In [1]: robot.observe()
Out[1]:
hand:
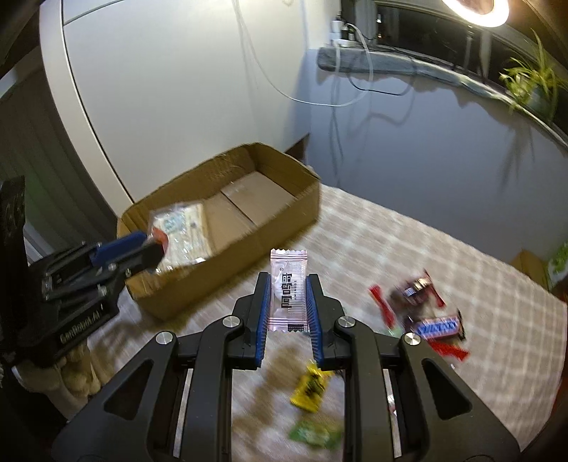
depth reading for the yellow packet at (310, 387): 16 centimetres
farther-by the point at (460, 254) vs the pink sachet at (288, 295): 12 centimetres
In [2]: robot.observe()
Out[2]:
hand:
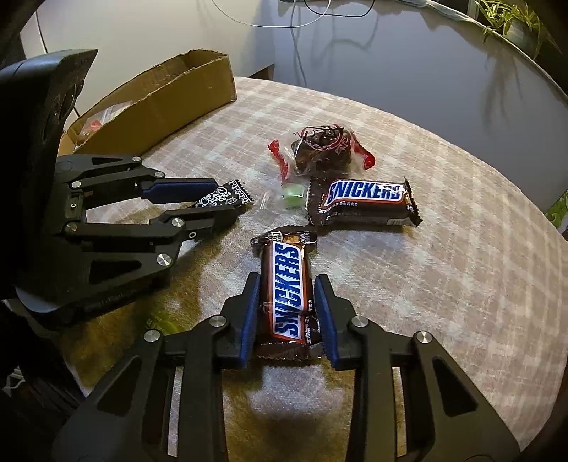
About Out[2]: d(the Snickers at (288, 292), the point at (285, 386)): 6 centimetres
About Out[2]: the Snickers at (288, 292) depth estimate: 11 centimetres
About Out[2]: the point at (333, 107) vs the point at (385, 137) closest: The point at (385, 137)
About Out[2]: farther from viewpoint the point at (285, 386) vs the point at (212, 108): The point at (212, 108)
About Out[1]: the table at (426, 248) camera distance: 25 centimetres
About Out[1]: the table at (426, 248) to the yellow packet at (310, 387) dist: 22 centimetres
